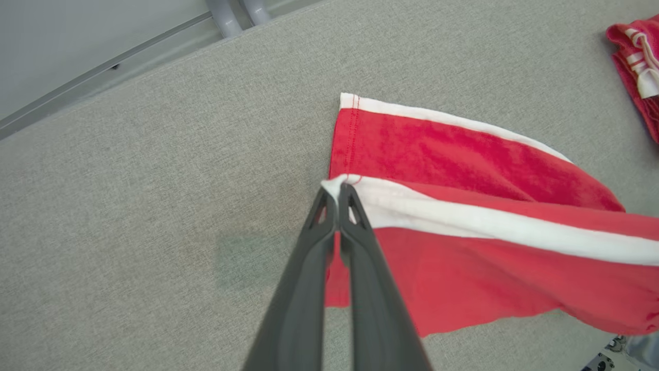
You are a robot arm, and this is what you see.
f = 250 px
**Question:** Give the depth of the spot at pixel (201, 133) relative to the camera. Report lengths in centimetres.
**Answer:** 21.3

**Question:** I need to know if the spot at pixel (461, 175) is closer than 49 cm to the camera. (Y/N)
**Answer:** Y

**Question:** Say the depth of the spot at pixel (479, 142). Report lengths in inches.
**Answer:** 9.6

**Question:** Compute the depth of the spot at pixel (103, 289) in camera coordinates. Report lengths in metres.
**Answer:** 0.187

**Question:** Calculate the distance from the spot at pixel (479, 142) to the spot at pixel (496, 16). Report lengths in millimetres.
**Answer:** 159

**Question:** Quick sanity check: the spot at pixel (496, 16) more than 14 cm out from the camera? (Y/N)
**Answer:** Y

